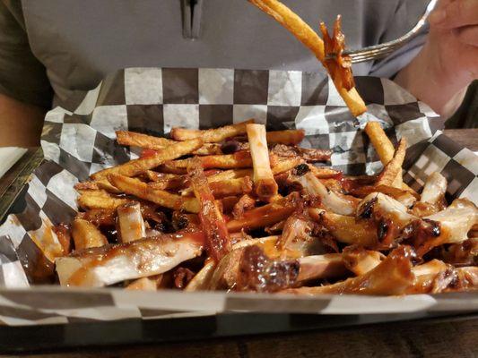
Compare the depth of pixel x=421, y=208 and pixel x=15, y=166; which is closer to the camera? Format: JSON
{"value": "pixel x=421, y=208"}
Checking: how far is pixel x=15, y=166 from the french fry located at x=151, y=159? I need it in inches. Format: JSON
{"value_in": 3.4}
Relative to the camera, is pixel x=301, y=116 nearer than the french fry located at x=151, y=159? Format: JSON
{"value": false}
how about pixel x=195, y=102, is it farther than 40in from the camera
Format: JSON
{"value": false}
